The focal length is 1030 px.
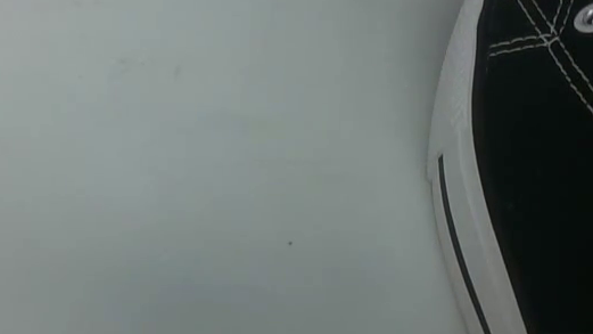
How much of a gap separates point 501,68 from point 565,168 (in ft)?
0.13

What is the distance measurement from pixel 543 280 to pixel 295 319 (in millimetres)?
59

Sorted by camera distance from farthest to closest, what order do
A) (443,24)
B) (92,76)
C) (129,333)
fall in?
(443,24)
(92,76)
(129,333)

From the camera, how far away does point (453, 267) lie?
259 mm

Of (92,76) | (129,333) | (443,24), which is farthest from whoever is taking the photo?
(443,24)

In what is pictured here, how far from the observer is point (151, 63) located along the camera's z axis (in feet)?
0.93

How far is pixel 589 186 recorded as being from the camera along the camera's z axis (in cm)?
22.3

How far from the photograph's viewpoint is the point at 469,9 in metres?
0.28

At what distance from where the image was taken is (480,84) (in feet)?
0.86

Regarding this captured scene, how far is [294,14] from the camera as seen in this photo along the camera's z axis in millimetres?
311

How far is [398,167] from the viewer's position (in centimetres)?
28.2

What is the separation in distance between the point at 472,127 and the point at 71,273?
10.4 centimetres

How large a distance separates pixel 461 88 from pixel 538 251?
2.28 inches

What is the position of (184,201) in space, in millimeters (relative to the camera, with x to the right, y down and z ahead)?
(-28, 9, 257)

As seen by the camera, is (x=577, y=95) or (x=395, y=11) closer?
(x=577, y=95)

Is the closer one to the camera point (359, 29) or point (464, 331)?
point (464, 331)

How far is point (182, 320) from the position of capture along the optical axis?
0.774 ft

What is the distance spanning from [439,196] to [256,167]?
49mm

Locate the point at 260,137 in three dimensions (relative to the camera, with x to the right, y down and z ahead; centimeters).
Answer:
(-1.0, -0.8, 27.7)

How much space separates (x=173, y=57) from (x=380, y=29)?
0.07m

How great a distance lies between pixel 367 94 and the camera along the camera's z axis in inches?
11.69

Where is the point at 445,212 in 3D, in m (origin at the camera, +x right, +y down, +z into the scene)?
(0.038, 0.012, 0.264)
